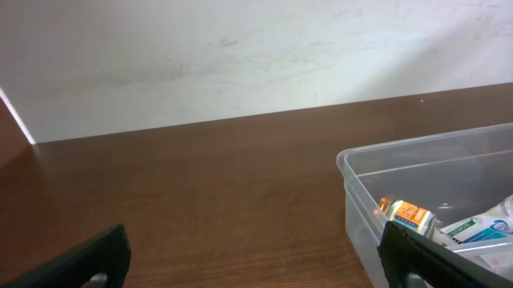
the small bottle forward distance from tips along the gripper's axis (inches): 5.1
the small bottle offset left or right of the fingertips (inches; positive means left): -5.8
